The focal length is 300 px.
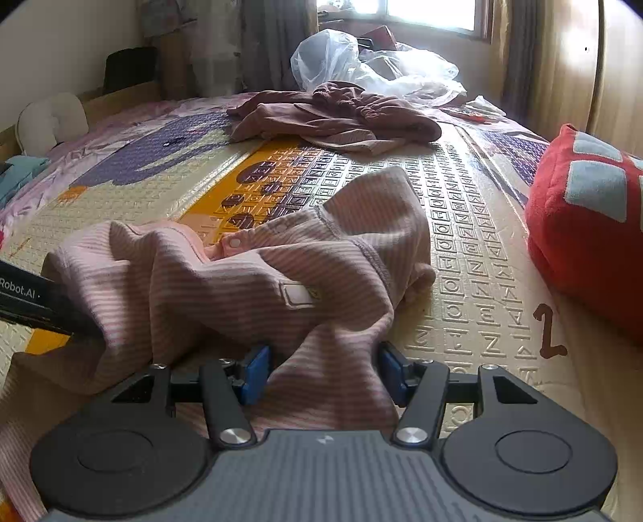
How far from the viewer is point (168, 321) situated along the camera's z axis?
14.7 centimetres

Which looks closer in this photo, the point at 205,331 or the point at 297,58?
the point at 205,331

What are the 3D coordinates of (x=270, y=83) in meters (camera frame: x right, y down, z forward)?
(-0.300, -1.074, 1.395)

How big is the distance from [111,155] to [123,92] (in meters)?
1.11

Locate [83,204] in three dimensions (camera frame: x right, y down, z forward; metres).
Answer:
(-0.375, -0.112, 0.346)

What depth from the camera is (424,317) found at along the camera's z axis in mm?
188

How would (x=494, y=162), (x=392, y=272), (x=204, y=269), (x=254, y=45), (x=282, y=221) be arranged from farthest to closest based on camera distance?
(x=254, y=45) → (x=494, y=162) → (x=282, y=221) → (x=392, y=272) → (x=204, y=269)

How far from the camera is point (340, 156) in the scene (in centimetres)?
41.2

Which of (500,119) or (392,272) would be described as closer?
(392,272)

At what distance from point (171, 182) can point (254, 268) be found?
1.000 feet

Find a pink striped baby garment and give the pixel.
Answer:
(249,273)

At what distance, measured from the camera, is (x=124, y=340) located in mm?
133

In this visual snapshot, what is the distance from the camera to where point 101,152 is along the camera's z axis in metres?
0.60

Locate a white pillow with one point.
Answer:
(52, 121)

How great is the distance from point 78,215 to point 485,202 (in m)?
0.55

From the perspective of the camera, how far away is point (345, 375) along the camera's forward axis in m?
0.13

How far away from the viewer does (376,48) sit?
114.3 cm

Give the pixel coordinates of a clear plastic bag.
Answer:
[362,68]

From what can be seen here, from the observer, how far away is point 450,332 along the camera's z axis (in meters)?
0.18

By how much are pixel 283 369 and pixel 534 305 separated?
18.8 cm

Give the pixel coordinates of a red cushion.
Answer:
[583, 225]
